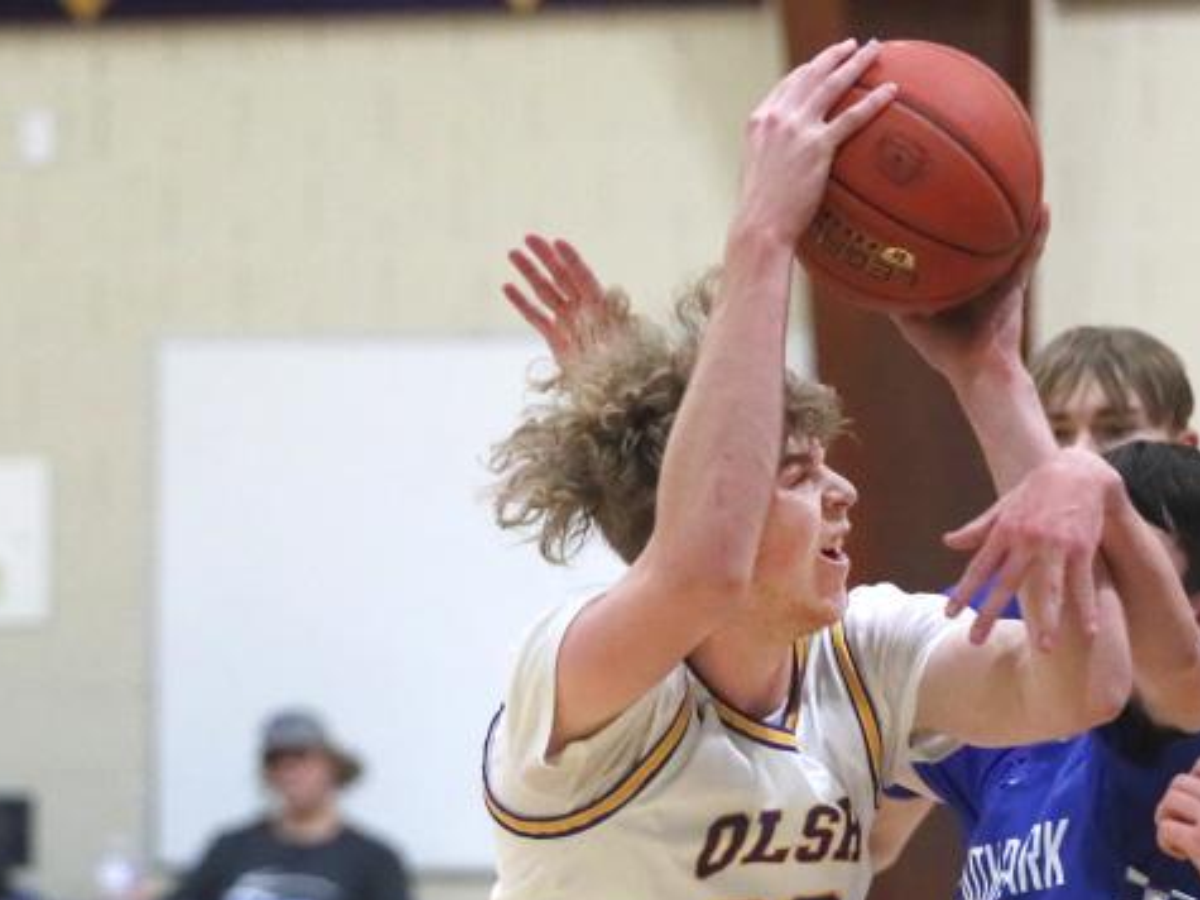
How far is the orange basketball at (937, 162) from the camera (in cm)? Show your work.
Opposite edges: (922, 40), (922, 316)
Actual span ≈ 27.5 cm
Apparent span = 316 − 40 = 276 px
Focal length ≈ 5750 px
Depth = focal length × actual span ÷ apparent span = 5750 × 27.5 ÷ 276 = 572.9 cm
